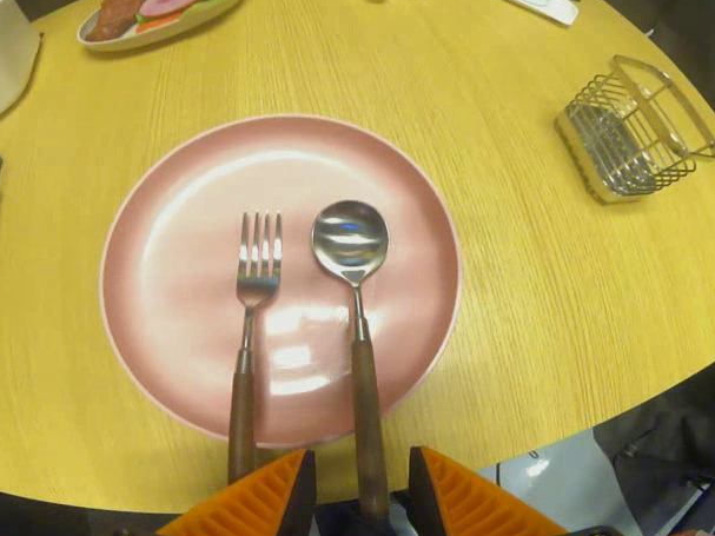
Give the depth of the surface at (186, 339) relative to the camera. In meters, please.

0.197 m.

Distance of the surface at (166, 81) from the lens in meters?

0.269 m.

Estimate the real-world distance between the surface at (240, 302) and the plate at pixel (170, 255). In meters, please. Don't guess: give "can't see it" if it isn't shown.

0.056 m.

How far does the camera sit from the fork at pixel (250, 336) in meters? Don't guess: give "can't see it" if it isn't shown.

0.196 m.

